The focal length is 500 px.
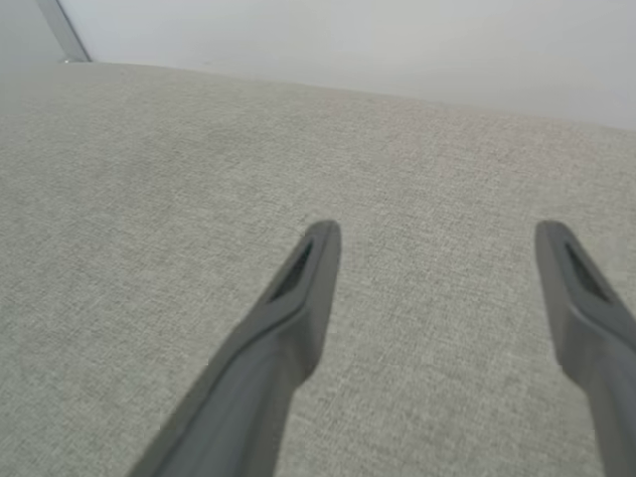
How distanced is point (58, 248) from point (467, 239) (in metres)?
0.201

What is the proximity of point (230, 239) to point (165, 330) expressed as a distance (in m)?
0.054

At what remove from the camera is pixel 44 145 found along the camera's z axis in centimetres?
38.0

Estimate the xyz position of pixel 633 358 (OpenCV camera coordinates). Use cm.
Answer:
(4.6, 1.8, 6.6)

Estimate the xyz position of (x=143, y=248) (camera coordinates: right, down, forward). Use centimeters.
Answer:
(-8.1, 0.4, 25.8)

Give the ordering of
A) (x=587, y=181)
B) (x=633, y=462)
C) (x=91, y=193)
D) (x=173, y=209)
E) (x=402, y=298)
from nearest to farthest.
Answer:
1. (x=633, y=462)
2. (x=402, y=298)
3. (x=587, y=181)
4. (x=173, y=209)
5. (x=91, y=193)

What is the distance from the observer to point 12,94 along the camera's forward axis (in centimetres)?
50.3

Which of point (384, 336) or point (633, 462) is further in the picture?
point (384, 336)

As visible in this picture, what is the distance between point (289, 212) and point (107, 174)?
134mm

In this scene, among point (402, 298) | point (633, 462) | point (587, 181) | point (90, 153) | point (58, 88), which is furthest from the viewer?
point (58, 88)

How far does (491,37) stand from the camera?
461mm

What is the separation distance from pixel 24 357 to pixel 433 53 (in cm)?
45.0

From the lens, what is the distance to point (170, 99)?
42.2cm

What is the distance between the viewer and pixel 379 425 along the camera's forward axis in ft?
0.521

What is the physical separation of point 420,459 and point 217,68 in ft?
2.330

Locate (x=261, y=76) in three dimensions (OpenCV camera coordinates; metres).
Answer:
(-0.078, -0.228, 0.711)

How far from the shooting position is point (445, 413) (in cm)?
15.5

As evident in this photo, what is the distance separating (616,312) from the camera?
73 mm

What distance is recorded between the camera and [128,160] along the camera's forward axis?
336 millimetres

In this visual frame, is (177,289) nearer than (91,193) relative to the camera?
Yes

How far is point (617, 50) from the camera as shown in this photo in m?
0.393

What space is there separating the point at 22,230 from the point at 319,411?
0.208 metres

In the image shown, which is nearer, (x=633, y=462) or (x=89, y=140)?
(x=633, y=462)
